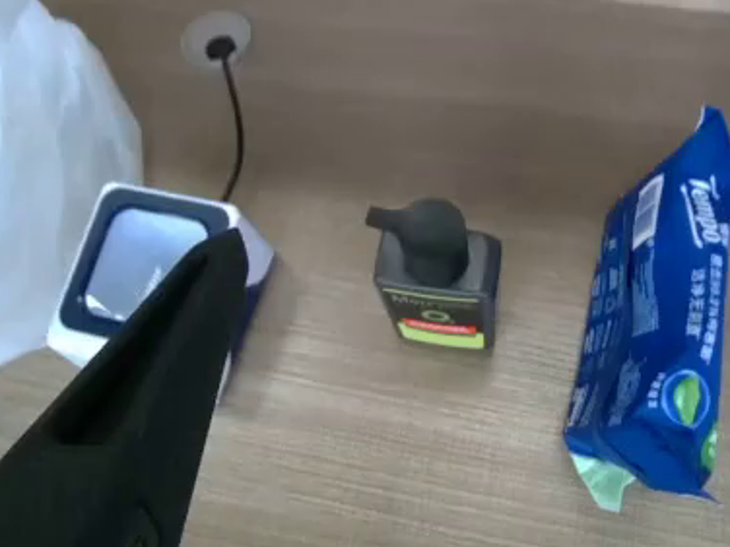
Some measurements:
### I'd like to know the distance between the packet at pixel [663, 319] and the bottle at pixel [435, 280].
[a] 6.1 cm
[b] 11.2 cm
[b] 11.2 cm

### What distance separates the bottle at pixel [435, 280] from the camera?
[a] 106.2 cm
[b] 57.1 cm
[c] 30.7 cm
[c] 30.7 cm

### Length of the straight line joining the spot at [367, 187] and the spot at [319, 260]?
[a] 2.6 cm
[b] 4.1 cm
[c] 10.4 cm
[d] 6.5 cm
[d] 6.5 cm

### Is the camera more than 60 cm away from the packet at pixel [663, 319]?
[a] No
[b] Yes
[a] No

